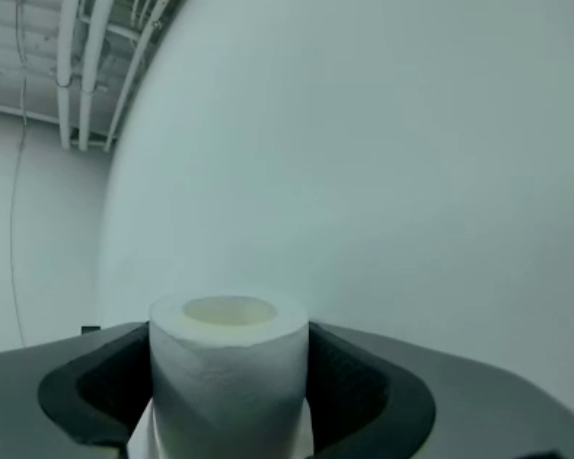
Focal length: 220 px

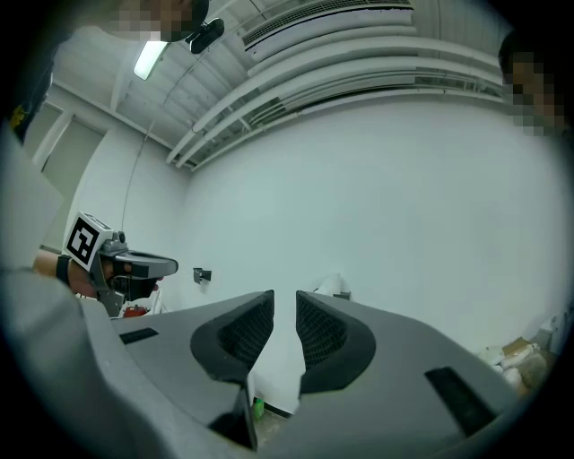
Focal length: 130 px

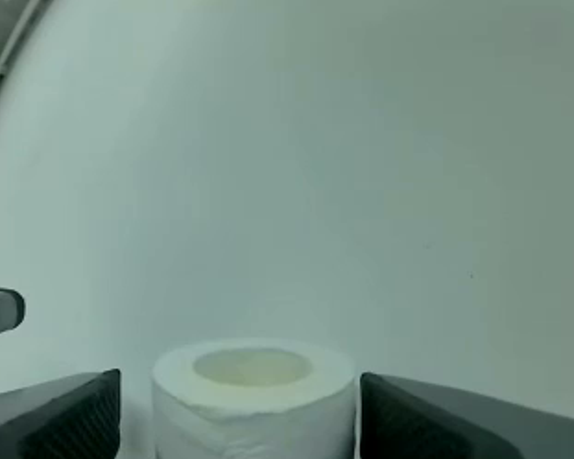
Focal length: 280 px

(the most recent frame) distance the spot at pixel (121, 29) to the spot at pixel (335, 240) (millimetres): 380
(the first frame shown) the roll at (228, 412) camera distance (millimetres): 60
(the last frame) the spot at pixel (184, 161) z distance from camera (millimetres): 175
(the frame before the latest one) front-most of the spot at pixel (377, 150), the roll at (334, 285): roll at (334, 285)
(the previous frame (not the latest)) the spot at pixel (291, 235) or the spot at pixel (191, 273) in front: spot at pixel (291, 235)
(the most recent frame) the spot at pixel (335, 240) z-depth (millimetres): 124
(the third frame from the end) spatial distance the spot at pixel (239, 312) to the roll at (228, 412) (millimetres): 42
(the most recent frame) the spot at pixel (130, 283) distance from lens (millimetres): 181
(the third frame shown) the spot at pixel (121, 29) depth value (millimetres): 275
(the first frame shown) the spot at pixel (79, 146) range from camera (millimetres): 1309
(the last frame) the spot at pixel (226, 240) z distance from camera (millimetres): 150
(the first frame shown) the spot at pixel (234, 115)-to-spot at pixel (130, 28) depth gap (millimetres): 457
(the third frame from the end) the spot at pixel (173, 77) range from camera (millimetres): 376
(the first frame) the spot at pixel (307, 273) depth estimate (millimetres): 110
